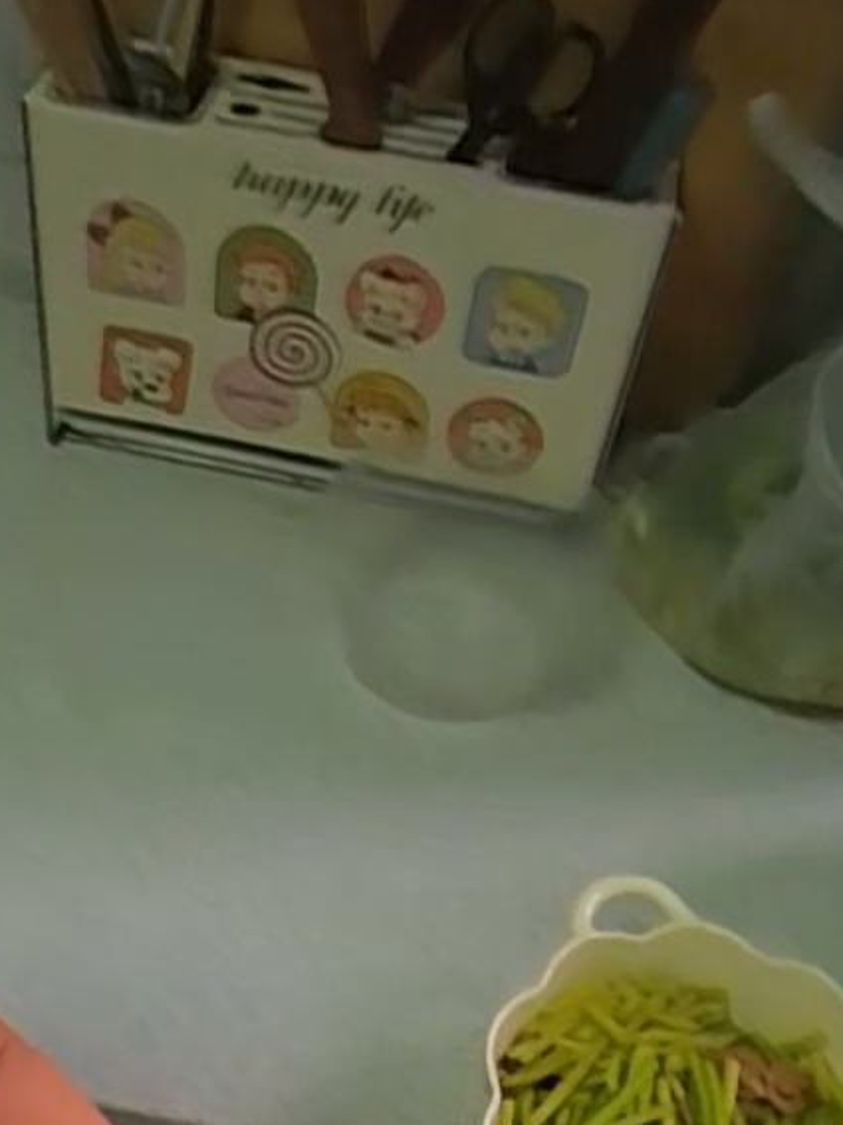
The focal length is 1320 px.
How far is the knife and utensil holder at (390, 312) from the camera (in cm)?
79.3
